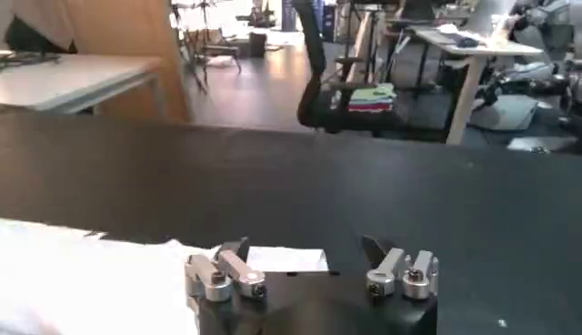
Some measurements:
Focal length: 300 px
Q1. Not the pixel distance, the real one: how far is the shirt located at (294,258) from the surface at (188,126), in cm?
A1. 42

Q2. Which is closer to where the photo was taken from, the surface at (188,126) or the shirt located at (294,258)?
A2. shirt located at (294,258)

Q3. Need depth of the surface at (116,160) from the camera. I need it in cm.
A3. 51

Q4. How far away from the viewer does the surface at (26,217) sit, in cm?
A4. 38

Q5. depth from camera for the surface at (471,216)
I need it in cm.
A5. 38

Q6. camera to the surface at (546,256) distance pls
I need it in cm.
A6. 32

